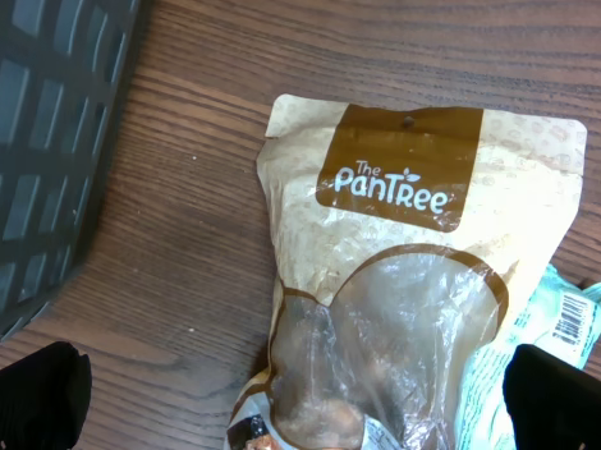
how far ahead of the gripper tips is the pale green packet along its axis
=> 10.0 cm
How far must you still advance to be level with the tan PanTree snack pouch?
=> 10.9 cm
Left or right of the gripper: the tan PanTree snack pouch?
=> Right
